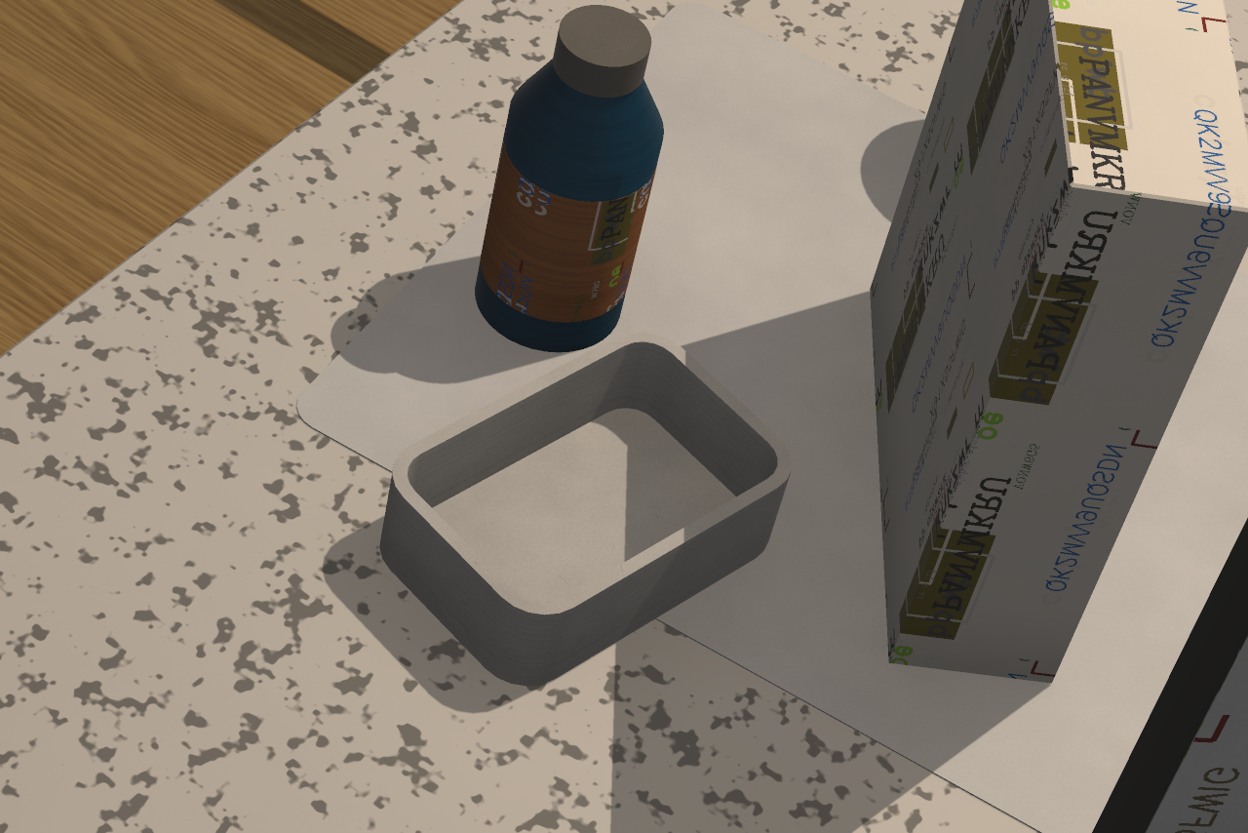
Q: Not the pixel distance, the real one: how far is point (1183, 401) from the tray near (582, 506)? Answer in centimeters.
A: 23.1 centimetres.
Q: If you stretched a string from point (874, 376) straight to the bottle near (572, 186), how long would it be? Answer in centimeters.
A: 14.1 centimetres.
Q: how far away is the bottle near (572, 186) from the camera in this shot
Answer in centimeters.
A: 97.7 centimetres.
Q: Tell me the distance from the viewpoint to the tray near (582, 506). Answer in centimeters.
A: 98.4 centimetres.
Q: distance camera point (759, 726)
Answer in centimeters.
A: 94.0 centimetres.
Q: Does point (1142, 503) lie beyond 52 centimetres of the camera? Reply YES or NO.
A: YES.
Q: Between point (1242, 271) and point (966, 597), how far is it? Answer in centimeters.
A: 24.7 centimetres.
